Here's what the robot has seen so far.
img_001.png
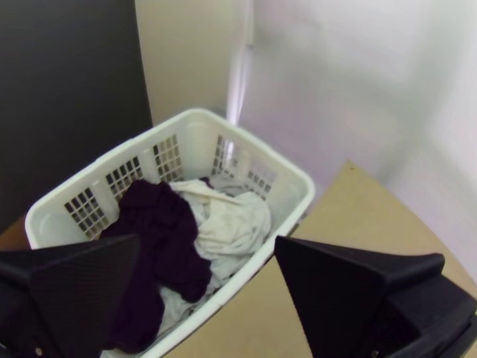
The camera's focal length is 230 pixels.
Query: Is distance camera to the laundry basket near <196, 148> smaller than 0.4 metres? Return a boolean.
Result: false
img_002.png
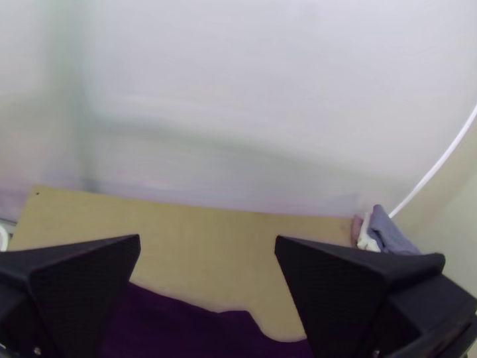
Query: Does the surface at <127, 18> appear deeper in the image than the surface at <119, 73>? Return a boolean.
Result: false
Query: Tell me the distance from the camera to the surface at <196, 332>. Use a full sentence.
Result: The scene depth at the surface at <196, 332> is 0.344 metres.
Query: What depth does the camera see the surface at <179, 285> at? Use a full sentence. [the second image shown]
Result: The surface at <179, 285> appears at a camera distance of 0.401 metres.
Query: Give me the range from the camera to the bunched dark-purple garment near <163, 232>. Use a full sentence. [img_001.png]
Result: The image puts the bunched dark-purple garment near <163, 232> at a depth of 0.474 metres.
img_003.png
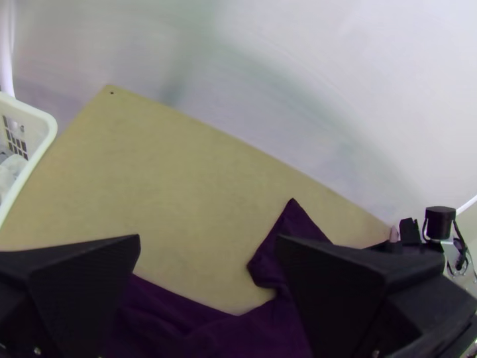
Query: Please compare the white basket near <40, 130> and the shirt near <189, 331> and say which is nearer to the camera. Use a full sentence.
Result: Of the white basket near <40, 130> and the shirt near <189, 331>, nearest the camera position is the shirt.
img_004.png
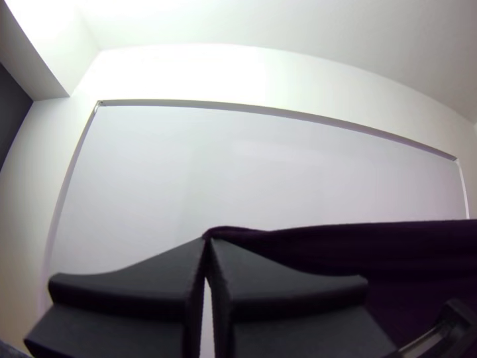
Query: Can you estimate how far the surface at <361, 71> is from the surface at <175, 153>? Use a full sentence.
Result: The actual distance between the surface at <175, 153> and the surface at <361, 71> is close to 1.008 metres.
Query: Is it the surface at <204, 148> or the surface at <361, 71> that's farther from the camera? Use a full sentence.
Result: Measured from the camera, the farther of the surface at <204, 148> and the surface at <361, 71> is the surface at <361, 71>.
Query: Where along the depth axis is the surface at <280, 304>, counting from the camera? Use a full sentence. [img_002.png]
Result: The z-distance from the camera to the surface at <280, 304> is 0.444 metres.
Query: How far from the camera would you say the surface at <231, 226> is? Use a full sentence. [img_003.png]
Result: The depth of the surface at <231, 226> is 0.361 metres.
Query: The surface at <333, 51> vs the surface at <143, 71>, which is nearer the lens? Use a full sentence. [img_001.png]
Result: Measured from the camera, the closer of the surface at <333, 51> and the surface at <143, 71> is the surface at <333, 51>.
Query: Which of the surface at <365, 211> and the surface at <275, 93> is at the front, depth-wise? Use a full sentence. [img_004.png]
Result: Between the surface at <365, 211> and the surface at <275, 93>, the lens is nearest to the surface at <365, 211>.
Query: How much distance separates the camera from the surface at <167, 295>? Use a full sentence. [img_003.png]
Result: The camera is separated from the surface at <167, 295> by 0.251 metres.
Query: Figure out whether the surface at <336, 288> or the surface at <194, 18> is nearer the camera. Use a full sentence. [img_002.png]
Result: Checking the surface at <194, 18> against the surface at <336, 288>, the one with less depth is the surface at <336, 288>.
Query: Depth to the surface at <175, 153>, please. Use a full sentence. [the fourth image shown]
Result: The range from the camera to the surface at <175, 153> is 0.766 metres.
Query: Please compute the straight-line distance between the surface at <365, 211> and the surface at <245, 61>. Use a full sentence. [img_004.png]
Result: The Euclidean distance from the surface at <365, 211> to the surface at <245, 61> measures 0.792 metres.
